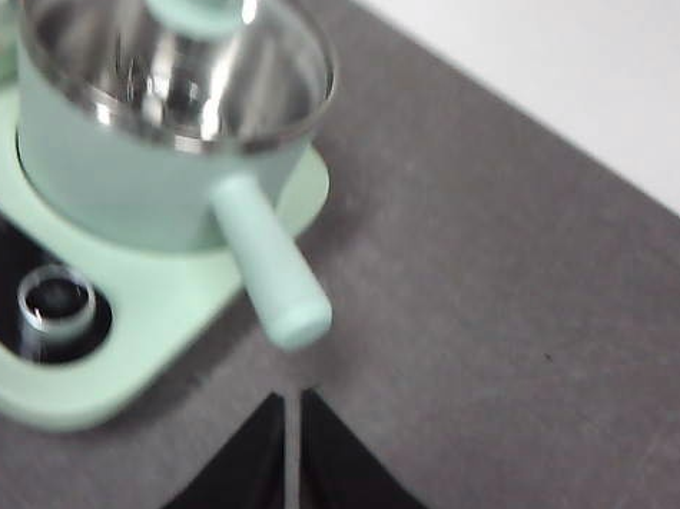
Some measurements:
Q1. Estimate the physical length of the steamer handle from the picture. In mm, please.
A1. close to 88 millimeters

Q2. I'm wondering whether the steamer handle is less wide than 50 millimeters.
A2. Yep

